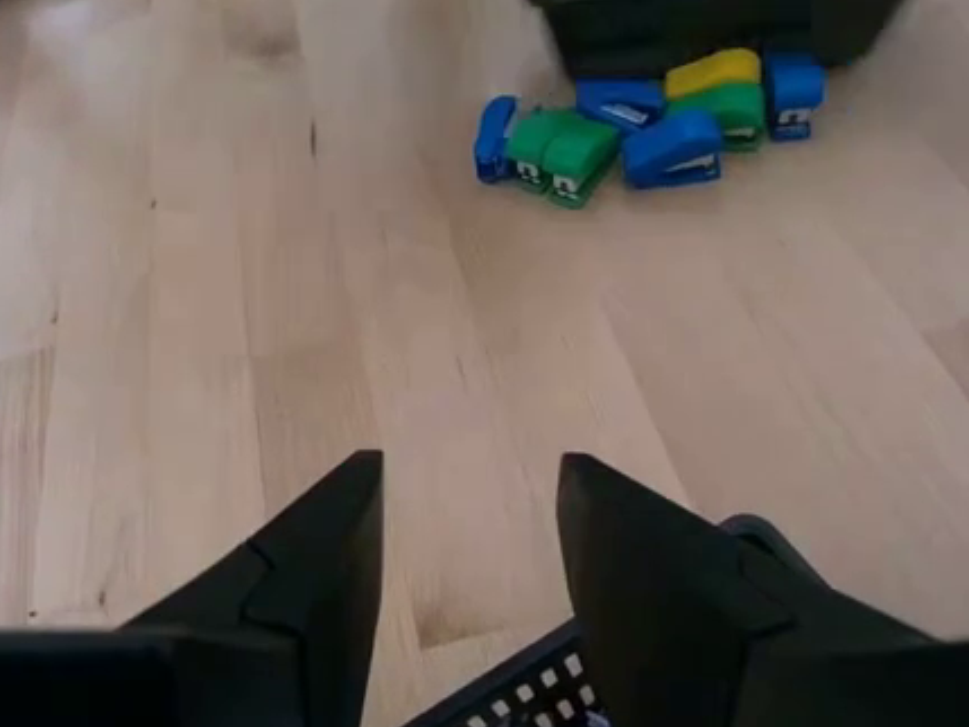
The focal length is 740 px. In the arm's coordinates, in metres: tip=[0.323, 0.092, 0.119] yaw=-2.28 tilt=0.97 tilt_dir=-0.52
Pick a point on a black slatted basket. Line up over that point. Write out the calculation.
Black slatted basket: at (536, 692)
Spot straight below the gripper: (562, 663)
Gap right in the picture: about -0.004 m
Gap up in the picture: about -0.014 m
Picture right, in the arm's axes = (cos(yaw), sin(yaw)) = (cos(-2.28), sin(-2.28)) = (-0.651, -0.759)
Picture up, in the arm's axes = (-sin(yaw), cos(yaw)) = (0.759, -0.651)
Move = gap right * picture right + gap up * picture up = -0.004 * (-0.651, -0.759) + (-0.014) * (0.759, -0.651) = (-0.008, 0.012) m
New position = tip + move = (0.323, 0.092) + (-0.008, 0.012) = (0.315, 0.104) m
Length of the move = sqrt((-0.008)^2 + 0.012^2) = 0.014 m
Lined up to begin with (within 0.02 m)? 0.014 < 0.02, so yes
